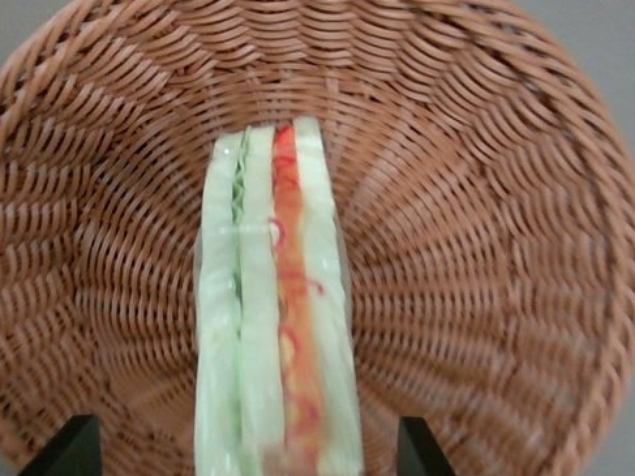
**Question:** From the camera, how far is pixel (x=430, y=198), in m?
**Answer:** 0.239 metres.

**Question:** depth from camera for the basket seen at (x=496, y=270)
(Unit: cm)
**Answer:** 24.6 centimetres.

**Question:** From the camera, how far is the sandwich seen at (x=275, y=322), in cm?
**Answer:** 16.2 centimetres.

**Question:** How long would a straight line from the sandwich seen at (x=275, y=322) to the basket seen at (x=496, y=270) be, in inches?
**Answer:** 5.1 inches.

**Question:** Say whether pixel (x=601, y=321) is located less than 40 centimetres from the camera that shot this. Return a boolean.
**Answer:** True

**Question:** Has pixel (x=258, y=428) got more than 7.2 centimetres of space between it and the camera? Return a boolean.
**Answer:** True

